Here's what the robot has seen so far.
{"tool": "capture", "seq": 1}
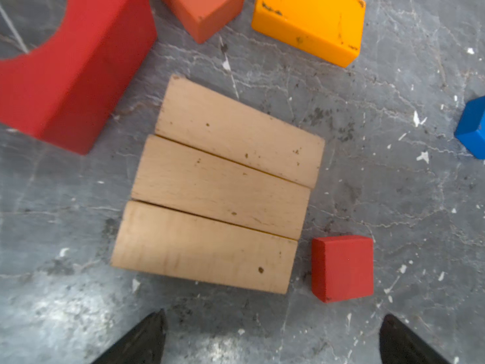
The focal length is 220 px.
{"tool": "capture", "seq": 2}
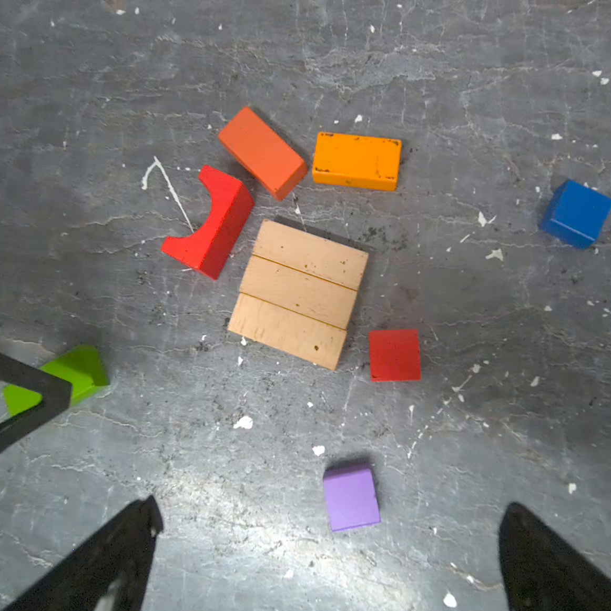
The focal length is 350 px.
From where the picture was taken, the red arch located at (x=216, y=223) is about 0.224 m away.
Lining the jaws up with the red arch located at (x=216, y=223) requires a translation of 0.068 m left and 0.036 m up.
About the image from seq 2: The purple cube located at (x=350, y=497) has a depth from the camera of 0.210 m.
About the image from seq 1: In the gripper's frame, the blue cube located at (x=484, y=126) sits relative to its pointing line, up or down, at 0.061 m up.
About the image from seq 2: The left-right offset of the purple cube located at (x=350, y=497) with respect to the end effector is 0.015 m right.
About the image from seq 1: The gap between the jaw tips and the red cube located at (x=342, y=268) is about 0.046 m.
